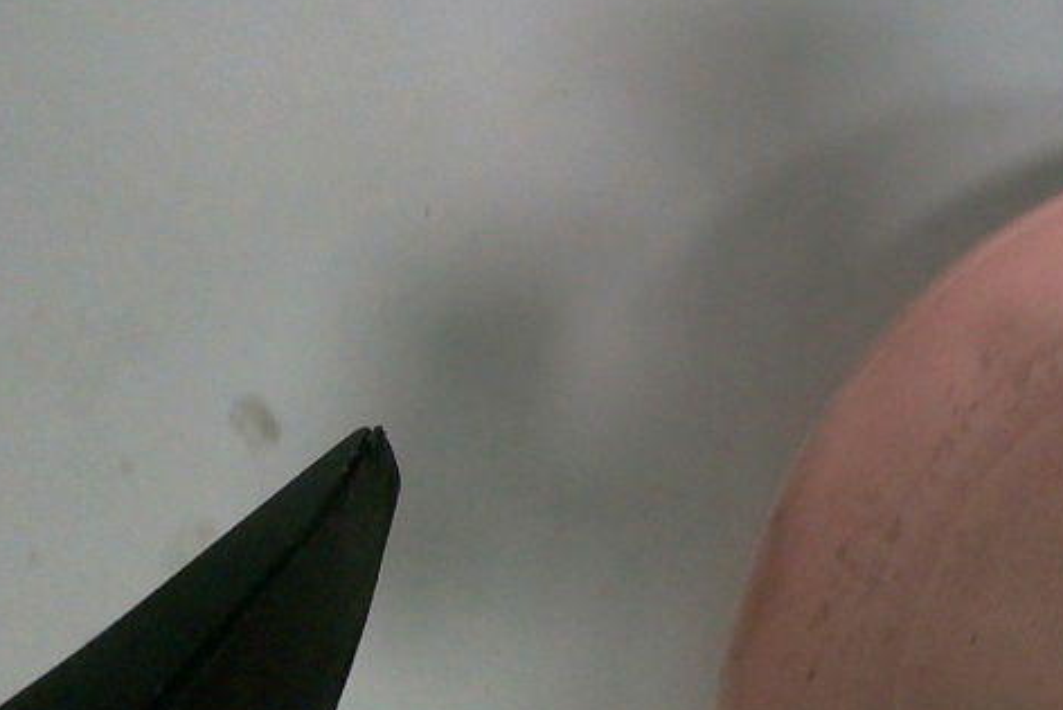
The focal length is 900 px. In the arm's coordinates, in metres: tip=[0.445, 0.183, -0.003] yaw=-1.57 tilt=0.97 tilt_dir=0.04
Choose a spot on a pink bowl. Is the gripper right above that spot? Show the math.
Pink bowl: at (944, 616)
Spot straight below the gripper: (719, 533)
Gap right in the image ≈ 0.039 m
Gap up in the image ≈ -0.014 m
Image right, in the arm's axes = (cos(yaw), sin(yaw)) = (cos(-1.57), sin(-1.57)) = (0.001, -1.000)
Image up, in the arm's axes = (-sin(yaw), cos(yaw)) = (1.000, 0.001)
Move = gap right * image right + gap up * image up = 0.039 * (0.001, -1.000) + (-0.014) * (1.000, 0.001) = (-0.014, -0.039) m
New position = tip + move = (0.445, 0.183) + (-0.014, -0.039) = (0.431, 0.144) m
Length of the move = sqrt((-0.014)^2 + (-0.039)^2) = 0.041 m
Lined up (within 0.02 m)? 0.041 >= 0.02, so no
